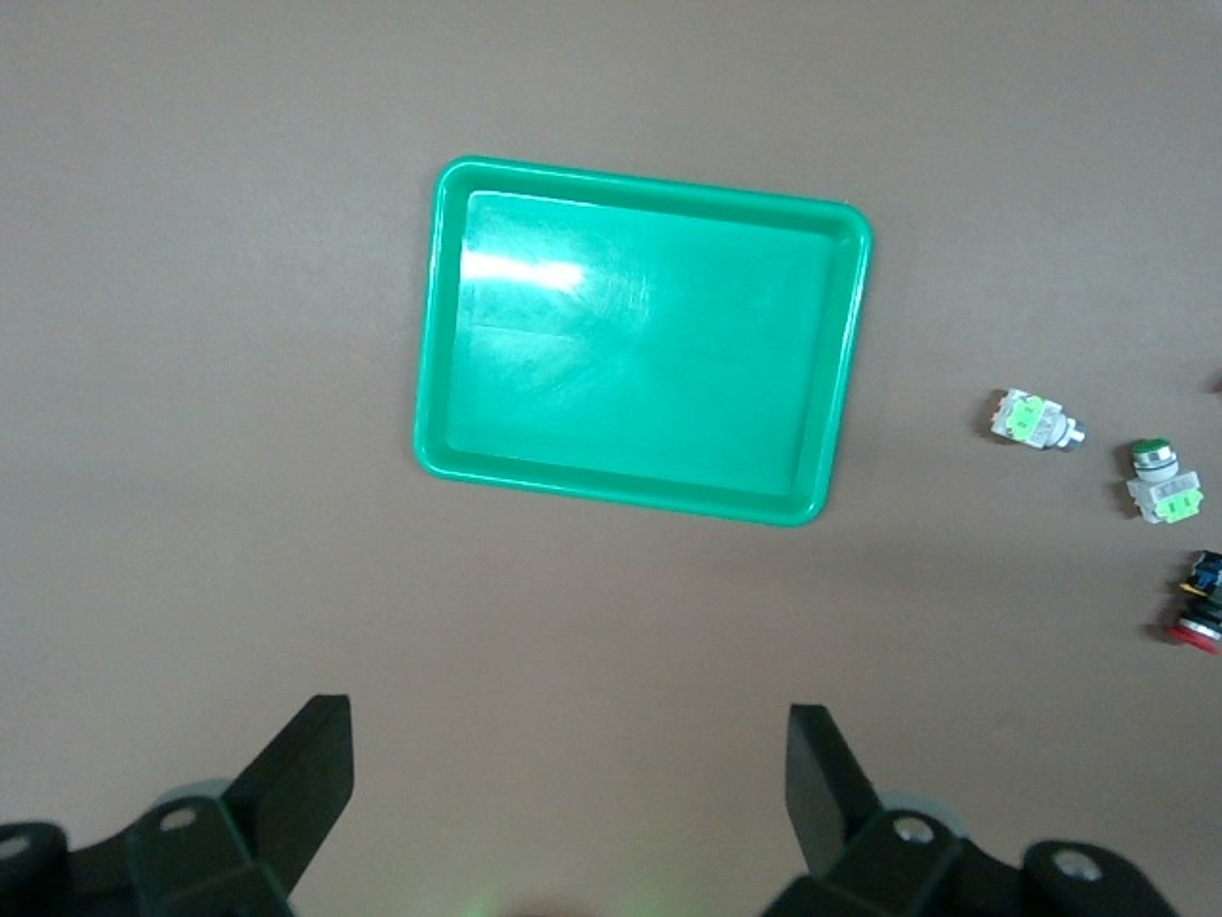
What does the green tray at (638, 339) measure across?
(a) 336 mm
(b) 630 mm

(a) 336 mm

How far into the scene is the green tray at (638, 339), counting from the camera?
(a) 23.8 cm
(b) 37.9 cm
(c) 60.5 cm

(c) 60.5 cm

